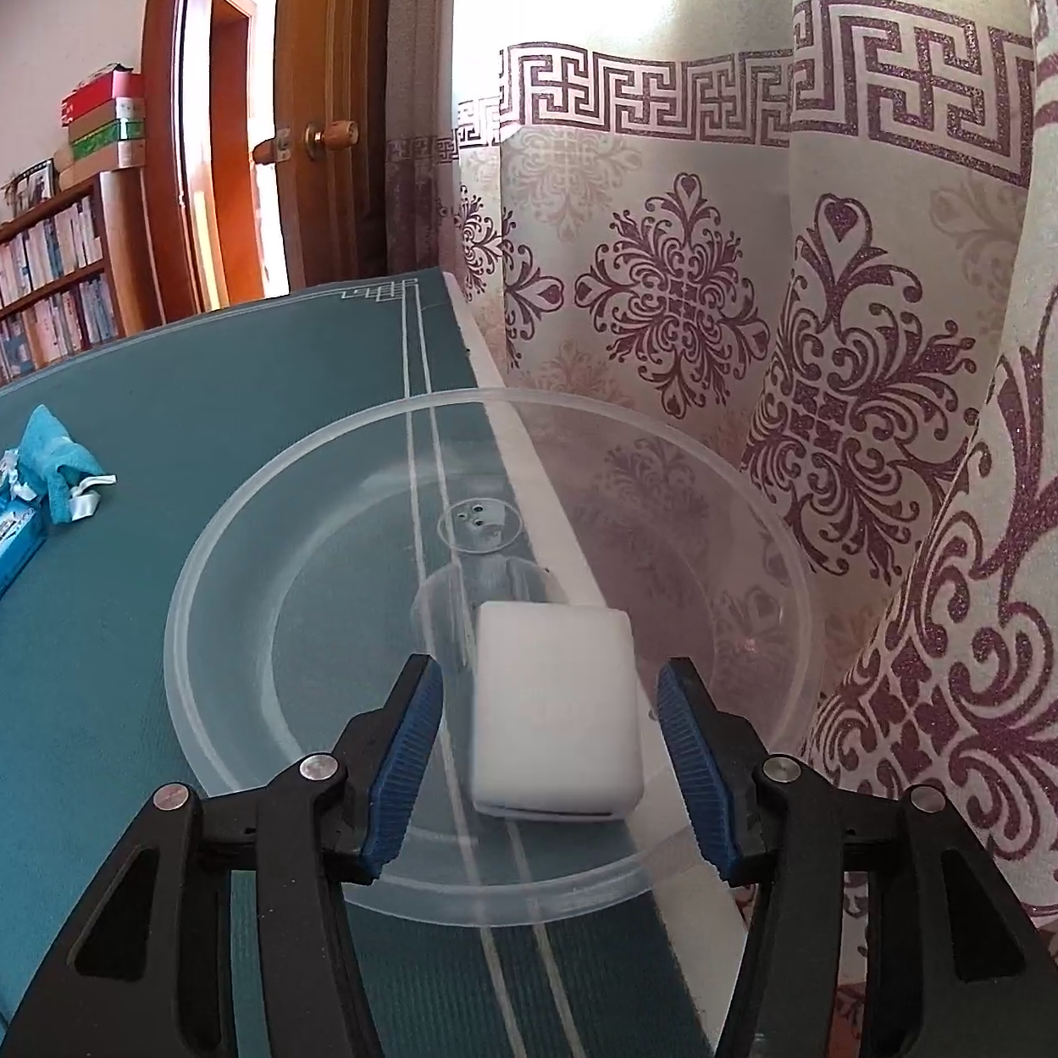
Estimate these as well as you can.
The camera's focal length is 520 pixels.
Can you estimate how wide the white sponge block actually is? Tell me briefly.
A grasp on the white sponge block requires a jaw opening of about 4.3 cm.
